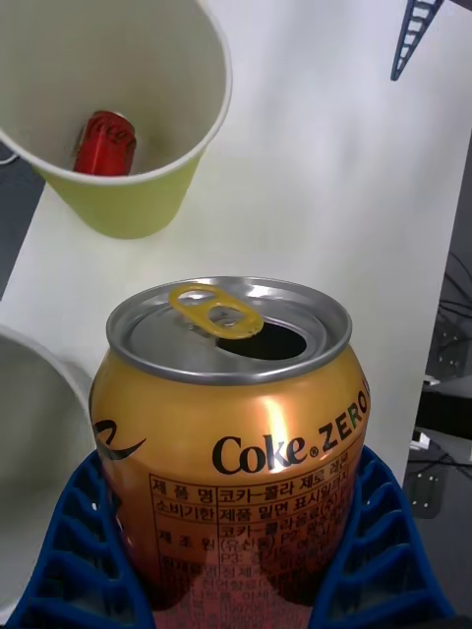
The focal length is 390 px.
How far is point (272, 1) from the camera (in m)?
0.622
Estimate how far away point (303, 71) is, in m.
0.618
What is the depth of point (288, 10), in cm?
62.6
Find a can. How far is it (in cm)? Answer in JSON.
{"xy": [105, 142], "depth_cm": 45.9}
